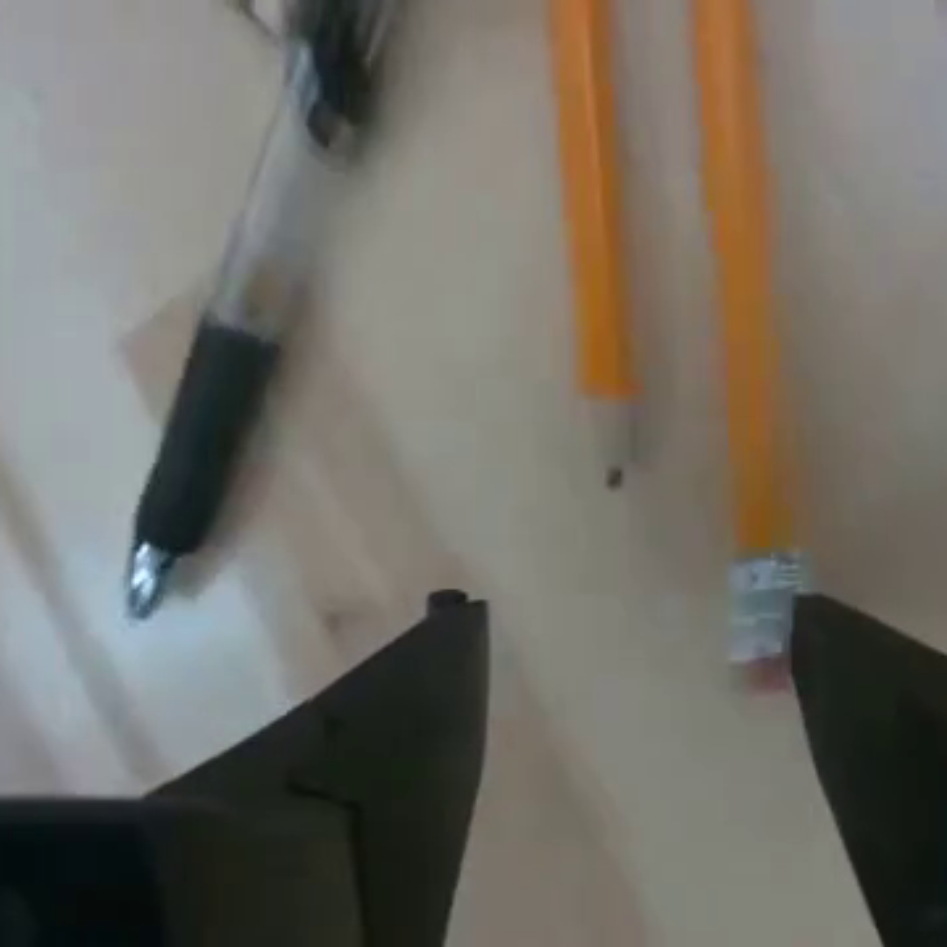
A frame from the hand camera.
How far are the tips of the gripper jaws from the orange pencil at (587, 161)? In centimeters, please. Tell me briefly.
The orange pencil at (587, 161) sits 5.9 cm from the gripper's fingertips.
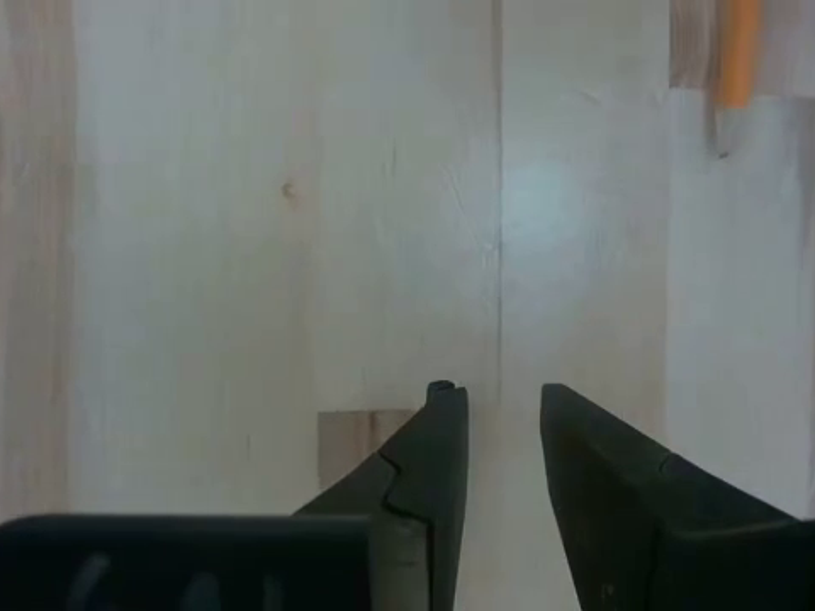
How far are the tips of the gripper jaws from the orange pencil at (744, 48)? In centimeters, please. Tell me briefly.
The orange pencil at (744, 48) sits 11.2 cm from the gripper's fingertips.
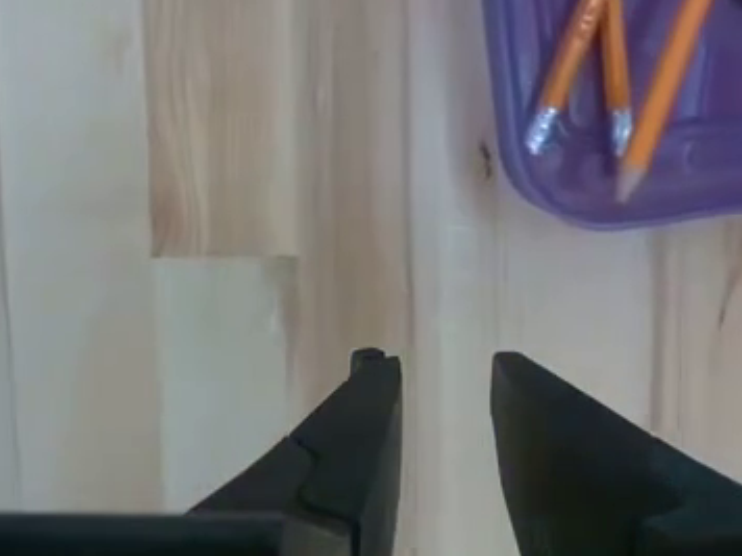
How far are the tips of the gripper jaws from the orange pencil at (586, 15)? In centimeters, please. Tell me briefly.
The orange pencil at (586, 15) sits 13.5 cm from the gripper's fingertips.
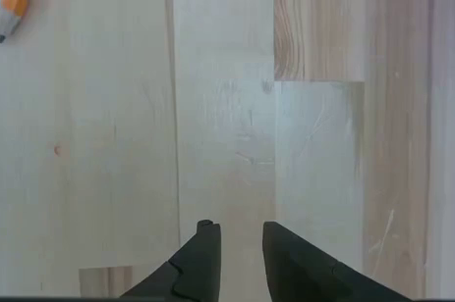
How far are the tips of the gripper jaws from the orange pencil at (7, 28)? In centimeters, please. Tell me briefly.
The orange pencil at (7, 28) sits 12.1 cm from the gripper's fingertips.
